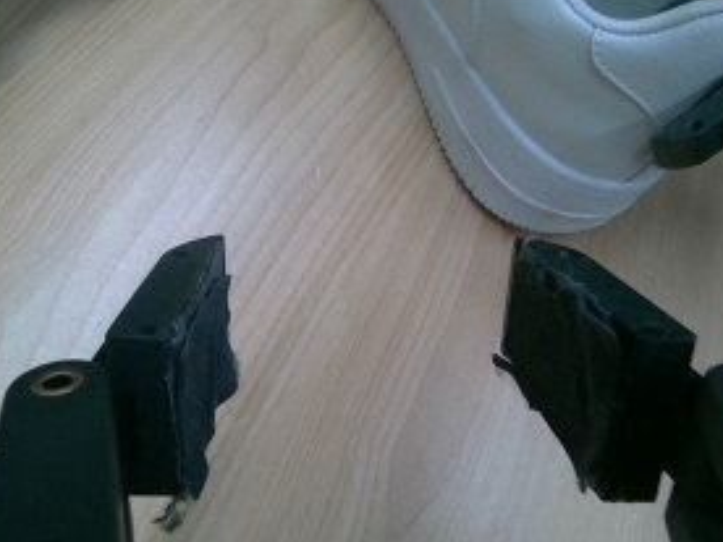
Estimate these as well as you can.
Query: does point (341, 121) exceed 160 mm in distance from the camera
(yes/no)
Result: Yes.
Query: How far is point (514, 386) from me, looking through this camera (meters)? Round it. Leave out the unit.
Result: 0.21
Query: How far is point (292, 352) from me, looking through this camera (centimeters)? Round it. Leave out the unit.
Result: 18
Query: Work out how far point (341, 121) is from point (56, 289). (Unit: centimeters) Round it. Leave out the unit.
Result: 13
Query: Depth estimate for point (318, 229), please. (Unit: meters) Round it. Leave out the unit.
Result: 0.21
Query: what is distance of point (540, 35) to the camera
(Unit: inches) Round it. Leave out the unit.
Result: 8
